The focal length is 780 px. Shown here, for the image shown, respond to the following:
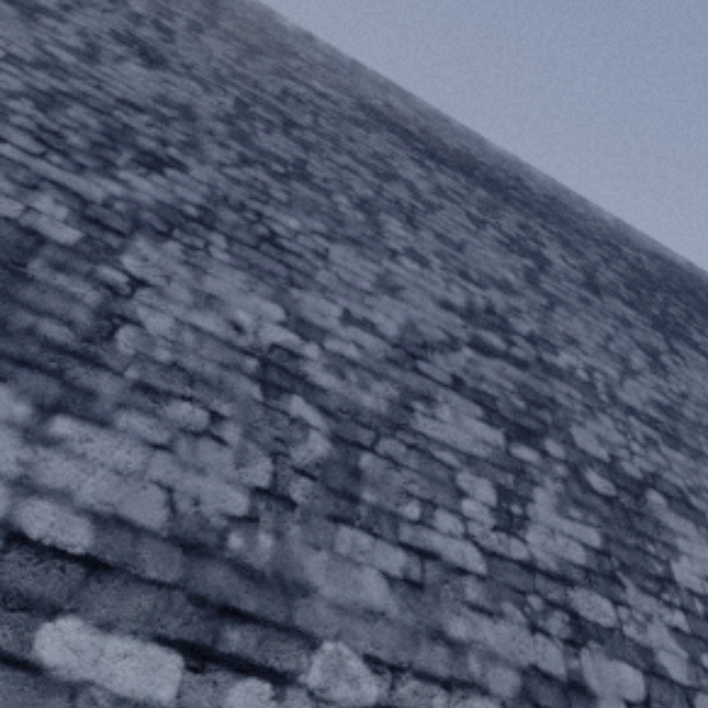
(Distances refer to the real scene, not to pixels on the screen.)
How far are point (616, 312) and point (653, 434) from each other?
1.83 meters

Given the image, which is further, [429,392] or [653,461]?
[653,461]

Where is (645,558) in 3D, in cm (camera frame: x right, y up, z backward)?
(191, -133, -517)

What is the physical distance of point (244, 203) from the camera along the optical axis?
18.0ft

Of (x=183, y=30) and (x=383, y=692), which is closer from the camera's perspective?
(x=383, y=692)

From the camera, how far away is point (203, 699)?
2.94 meters

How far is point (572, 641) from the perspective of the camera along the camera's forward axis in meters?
4.25

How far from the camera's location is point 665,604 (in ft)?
16.2

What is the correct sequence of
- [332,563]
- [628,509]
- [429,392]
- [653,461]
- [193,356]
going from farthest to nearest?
[653,461], [628,509], [429,392], [193,356], [332,563]

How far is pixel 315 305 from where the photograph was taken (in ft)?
16.7

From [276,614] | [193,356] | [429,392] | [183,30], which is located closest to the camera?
[276,614]

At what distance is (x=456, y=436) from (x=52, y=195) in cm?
282

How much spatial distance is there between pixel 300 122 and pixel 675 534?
4683 mm

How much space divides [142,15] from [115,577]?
18.8ft

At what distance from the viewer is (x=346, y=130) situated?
7675mm

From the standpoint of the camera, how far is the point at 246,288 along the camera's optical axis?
482 centimetres

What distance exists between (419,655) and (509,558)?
40.1 inches

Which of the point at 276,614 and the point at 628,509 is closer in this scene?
the point at 276,614

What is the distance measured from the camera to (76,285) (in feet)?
13.2

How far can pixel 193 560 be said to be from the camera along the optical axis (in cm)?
331

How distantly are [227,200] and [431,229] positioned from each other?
2.21m

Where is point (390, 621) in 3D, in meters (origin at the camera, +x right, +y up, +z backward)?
(0.17, -1.23, -3.67)

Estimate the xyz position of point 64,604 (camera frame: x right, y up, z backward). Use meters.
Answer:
(-1.06, -0.91, -2.90)
